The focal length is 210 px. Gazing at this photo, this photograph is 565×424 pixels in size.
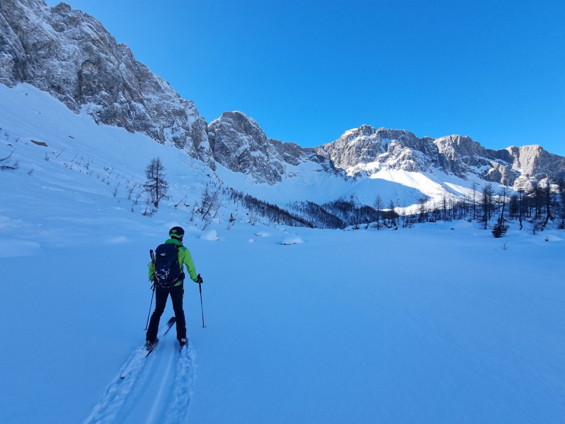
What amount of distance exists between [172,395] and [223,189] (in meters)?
71.4

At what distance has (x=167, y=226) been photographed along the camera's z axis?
17922 millimetres

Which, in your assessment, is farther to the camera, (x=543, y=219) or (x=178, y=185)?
(x=178, y=185)

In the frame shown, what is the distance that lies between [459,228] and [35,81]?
94.6m

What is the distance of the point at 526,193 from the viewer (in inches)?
1417

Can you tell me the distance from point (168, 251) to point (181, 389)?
6.94 feet

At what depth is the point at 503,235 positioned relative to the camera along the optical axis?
23.9 metres

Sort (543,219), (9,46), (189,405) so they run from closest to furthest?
(189,405) → (543,219) → (9,46)

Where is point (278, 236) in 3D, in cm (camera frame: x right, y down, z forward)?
(-50, 337, 2850)

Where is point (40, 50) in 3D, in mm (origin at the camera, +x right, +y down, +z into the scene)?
(-59554, -39703, 51531)

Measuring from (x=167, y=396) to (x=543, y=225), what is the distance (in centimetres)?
4064

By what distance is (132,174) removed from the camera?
119 ft

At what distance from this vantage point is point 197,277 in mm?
4328

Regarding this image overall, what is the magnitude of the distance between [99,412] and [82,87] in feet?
283

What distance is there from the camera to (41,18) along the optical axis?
184 feet

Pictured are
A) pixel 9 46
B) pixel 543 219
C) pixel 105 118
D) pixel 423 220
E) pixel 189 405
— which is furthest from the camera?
pixel 423 220

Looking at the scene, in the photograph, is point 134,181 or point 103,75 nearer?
point 134,181

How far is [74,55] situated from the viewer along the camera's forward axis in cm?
5847

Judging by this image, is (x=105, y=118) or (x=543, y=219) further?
(x=105, y=118)

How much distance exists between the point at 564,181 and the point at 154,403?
244 feet

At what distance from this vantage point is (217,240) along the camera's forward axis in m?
18.8

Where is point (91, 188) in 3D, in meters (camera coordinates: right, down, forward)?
(-16.24, -2.00, 17.80)

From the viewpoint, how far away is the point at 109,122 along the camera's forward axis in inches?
2328
